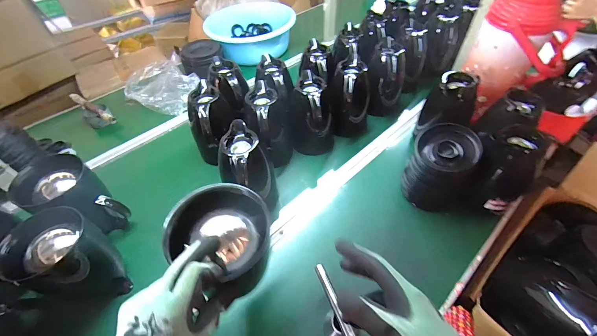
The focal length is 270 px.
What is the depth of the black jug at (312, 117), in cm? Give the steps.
Endpoints: (306, 69), (315, 155)
Actual size ≈ 24.0 cm
Size in the image = √((315 − 306)² + (155 − 69)²) = 86 px
Distance from the camera = focal length × actual size ÷ size in the image = 270 × 24.0 ÷ 86 = 75.3 cm
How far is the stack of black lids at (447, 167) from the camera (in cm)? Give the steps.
Endpoints: (457, 124), (425, 210)
Actual size ≈ 21.3 cm
Size in the image = √((457 − 425)² + (210 − 124)²) = 92 px
Distance from the camera = focal length × actual size ÷ size in the image = 270 × 21.3 ÷ 92 = 62.5 cm
